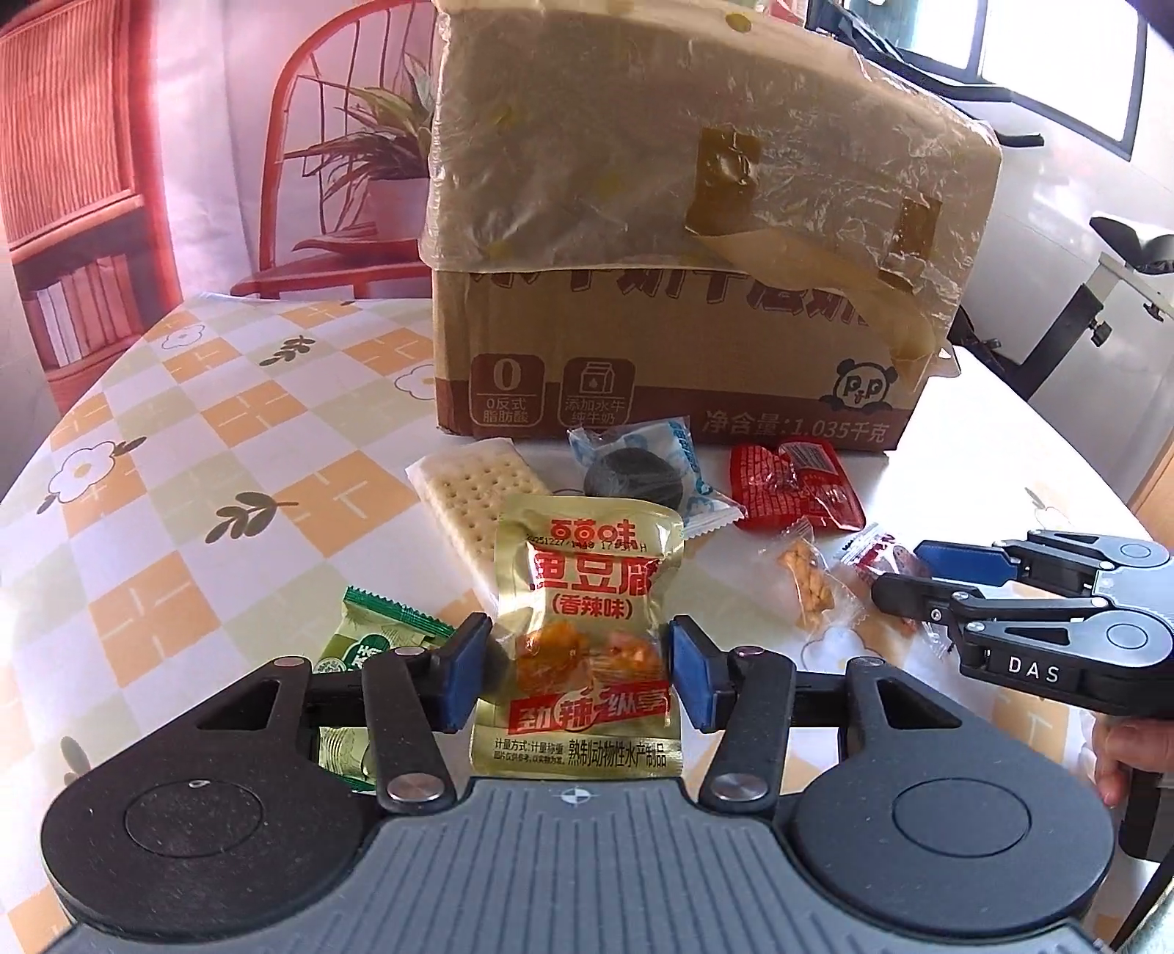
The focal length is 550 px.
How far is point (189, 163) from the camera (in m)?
0.394
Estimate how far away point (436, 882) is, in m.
0.045
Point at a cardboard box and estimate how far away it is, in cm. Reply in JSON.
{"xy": [536, 352], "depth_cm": 25.3}
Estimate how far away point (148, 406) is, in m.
0.287
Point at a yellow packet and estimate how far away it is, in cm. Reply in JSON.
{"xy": [577, 700], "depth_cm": 13.4}
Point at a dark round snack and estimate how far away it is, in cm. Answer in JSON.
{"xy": [629, 472], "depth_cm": 24.4}
